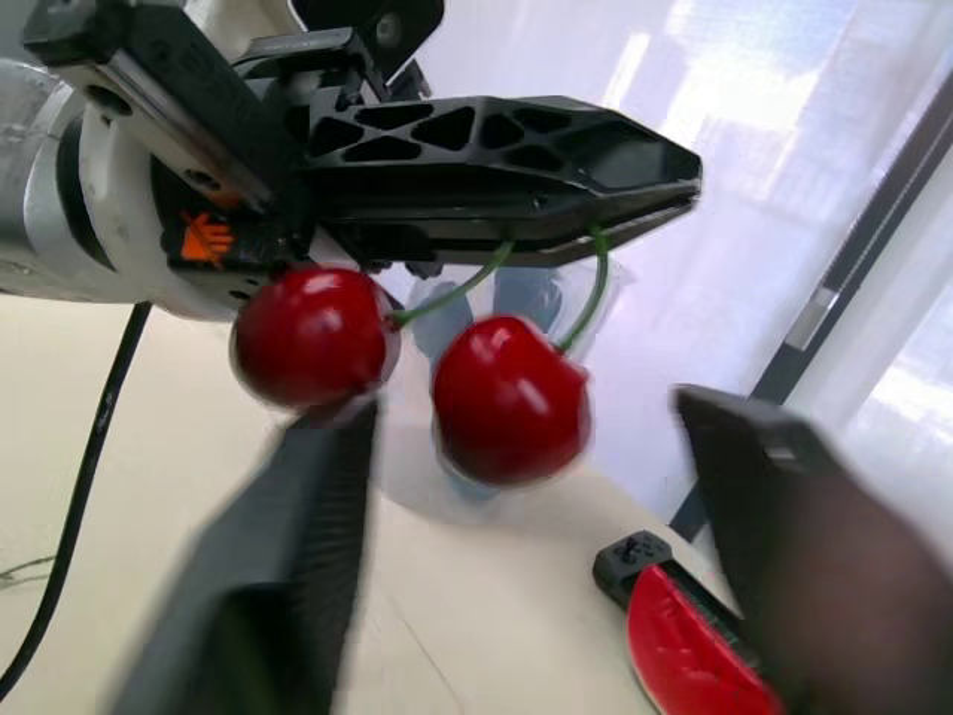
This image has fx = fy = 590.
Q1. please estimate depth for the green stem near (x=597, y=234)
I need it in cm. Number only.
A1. 10.3

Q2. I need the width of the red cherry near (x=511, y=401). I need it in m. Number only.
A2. 0.028

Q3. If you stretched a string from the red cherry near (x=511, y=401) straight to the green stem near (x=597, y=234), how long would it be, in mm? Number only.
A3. 34

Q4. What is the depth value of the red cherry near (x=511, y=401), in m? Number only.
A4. 0.094

